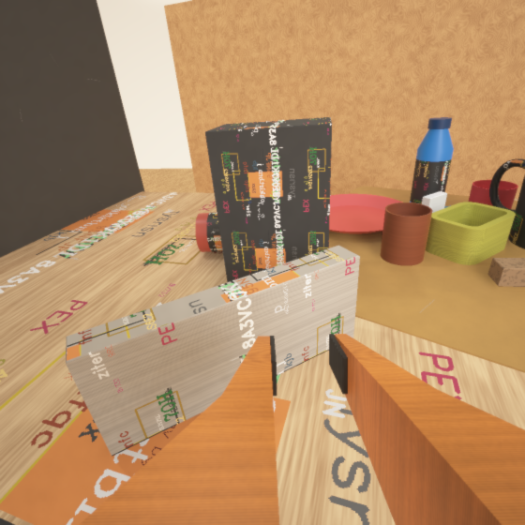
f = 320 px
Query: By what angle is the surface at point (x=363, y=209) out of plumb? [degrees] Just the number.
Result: 89
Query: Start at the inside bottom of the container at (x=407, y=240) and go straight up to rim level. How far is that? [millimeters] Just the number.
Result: 57
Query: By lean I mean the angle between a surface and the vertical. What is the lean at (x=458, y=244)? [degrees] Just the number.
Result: 0
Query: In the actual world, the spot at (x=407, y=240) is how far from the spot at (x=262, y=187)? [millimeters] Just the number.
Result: 180
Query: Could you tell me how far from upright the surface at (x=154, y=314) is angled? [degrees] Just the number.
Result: 90
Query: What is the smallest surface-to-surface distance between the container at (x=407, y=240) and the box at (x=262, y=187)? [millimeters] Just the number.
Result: 67
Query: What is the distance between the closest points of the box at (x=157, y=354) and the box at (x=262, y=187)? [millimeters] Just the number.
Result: 53
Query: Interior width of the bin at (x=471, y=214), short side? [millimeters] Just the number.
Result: 50
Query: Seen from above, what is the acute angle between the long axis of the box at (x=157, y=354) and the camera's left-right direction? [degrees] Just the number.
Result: 28
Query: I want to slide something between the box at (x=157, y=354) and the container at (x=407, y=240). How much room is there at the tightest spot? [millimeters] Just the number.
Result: 134
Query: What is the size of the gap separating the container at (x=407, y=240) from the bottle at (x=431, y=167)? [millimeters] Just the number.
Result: 134
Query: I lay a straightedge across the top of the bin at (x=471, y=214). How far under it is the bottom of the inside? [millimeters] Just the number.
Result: 37
